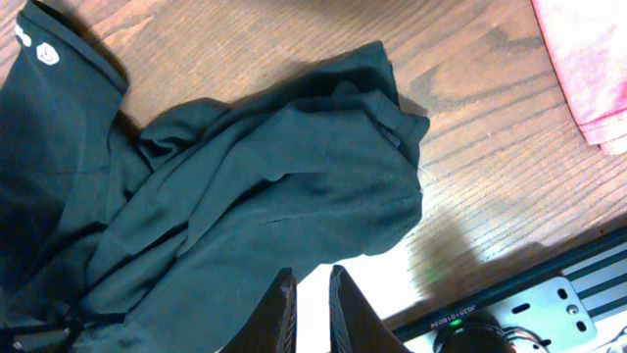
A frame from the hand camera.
> Would the hand remain short of the small white logo at [46, 53] following a 20 cm forward move along its axis?
Yes
> Compute the distance along the gripper's forward axis from the finger tips to the cloth at [155, 226]. Tell me briefly.
Still 19.7 cm.
> The cloth at [155, 226] sits on which side of the fingers, left or right? Tell me briefly.
I'm going with left.
> In this picture, the small white logo at [46, 53] is left of the gripper or right? Tell me briefly.
That's left.
